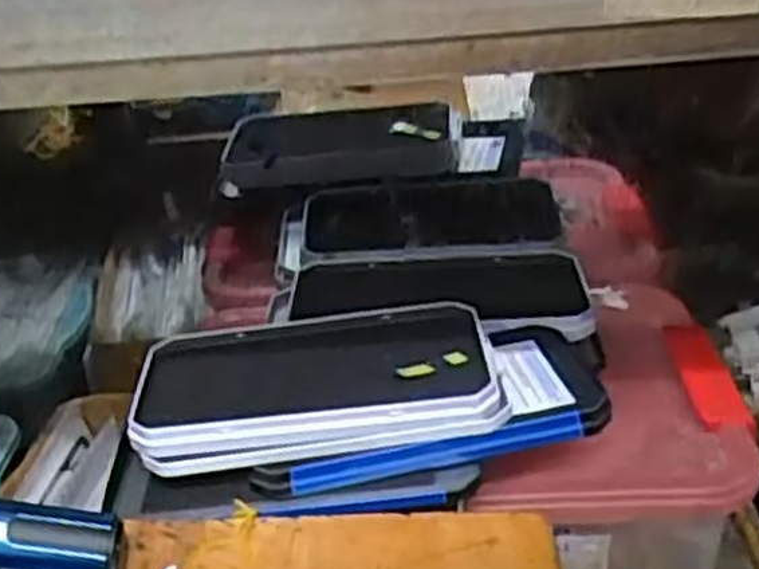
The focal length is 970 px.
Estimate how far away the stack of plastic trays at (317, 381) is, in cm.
49.0
